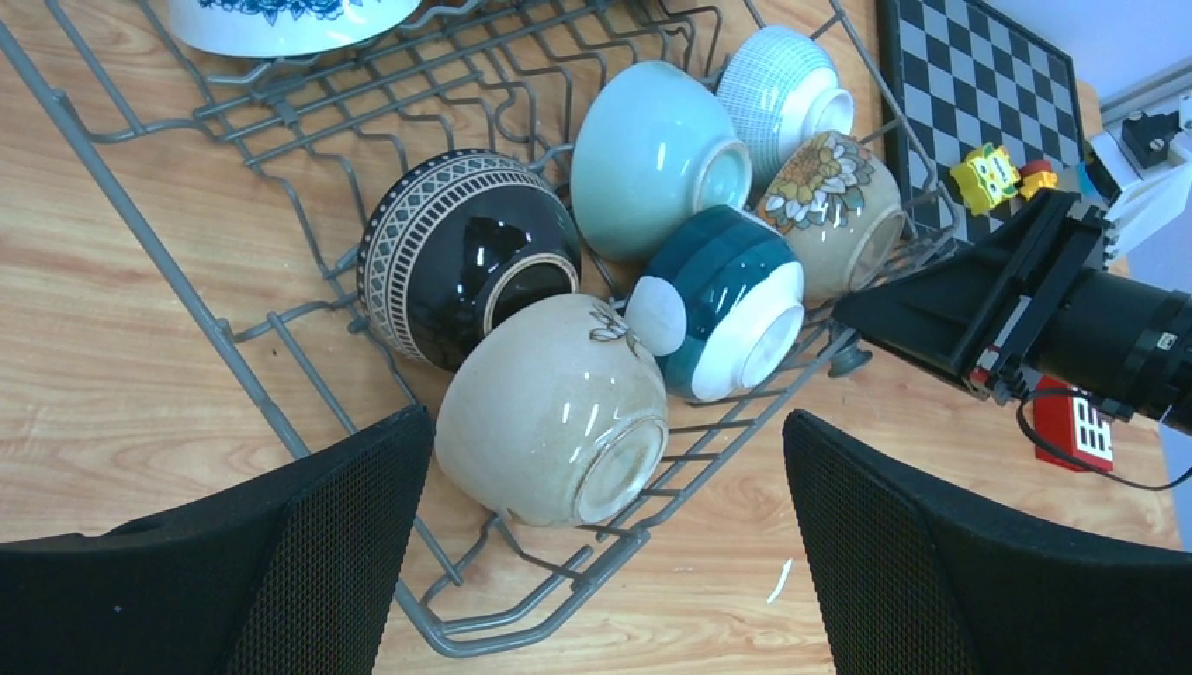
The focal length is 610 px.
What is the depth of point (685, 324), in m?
0.304
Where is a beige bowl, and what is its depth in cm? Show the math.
Pixel: (553, 432)
Opposite edges: (477, 500), (637, 340)
Apparent size = sqrt((637 - 477)^2 + (500 - 340)^2) = 226 px
Actual size ≈ 10.0 cm
Depth = focal length * actual size / apparent size = 610 * 10.0 / 226 = 27.0 cm
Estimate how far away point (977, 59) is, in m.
0.622
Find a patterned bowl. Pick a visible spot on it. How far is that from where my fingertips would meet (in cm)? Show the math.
Where the fingertips would meet: pixel (603, 419), depth ≈ 14.9 cm
Patterned bowl: pixel (470, 246), depth ≈ 25.3 cm
Forward = object depth - fingertip depth = 25.3 - 14.9 = 10.4 cm
Right of the fingertips ≈ -5.6 cm
Down from the fingertips ≈ -5.9 cm
Distance = sqrt(forward^2 + right^2 + down^2) = sqrt(10.4^2 + (-5.6)^2 + (-5.9)^2) = 13.2 cm
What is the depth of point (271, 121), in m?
0.320
